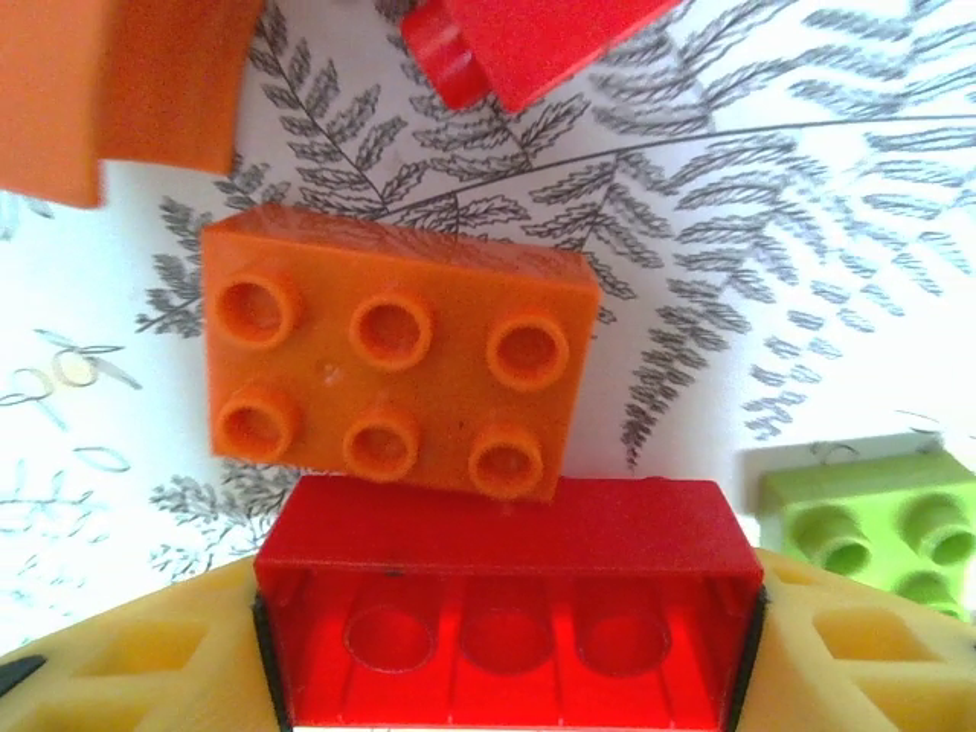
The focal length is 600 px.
Give me the width of the orange brick at 377,351, please. Answer in a sentence. -> The real-world width of the orange brick at 377,351 is close to 4.5 cm.
Give me the direct distance from the orange brick at 377,351 to the light green brick at 889,522. Answer in a sentence. -> In the real scene, the orange brick at 377,351 and the light green brick at 889,522 are separated by 8.6 cm, point to point.
Is it the orange brick at 377,351 or the light green brick at 889,522 that's farther from the camera? Answer in a sentence. -> Between the light green brick at 889,522 and the orange brick at 377,351, the one that lies farther from the camera is the light green brick.
